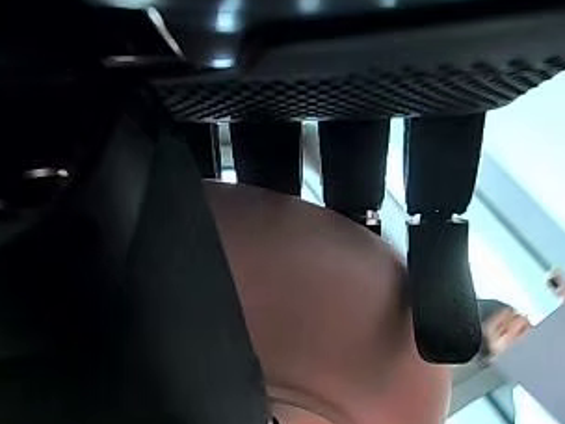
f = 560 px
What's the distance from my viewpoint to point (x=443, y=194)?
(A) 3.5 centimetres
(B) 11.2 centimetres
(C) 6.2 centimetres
B
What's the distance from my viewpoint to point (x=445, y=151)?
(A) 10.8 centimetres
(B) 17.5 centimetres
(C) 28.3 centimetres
A
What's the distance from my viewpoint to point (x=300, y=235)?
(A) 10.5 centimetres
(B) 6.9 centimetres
A
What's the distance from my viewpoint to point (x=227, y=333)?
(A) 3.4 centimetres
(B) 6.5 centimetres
B
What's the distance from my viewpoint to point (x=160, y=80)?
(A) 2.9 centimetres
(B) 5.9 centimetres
B
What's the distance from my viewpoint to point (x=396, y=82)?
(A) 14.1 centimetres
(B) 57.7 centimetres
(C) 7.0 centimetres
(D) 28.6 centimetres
C
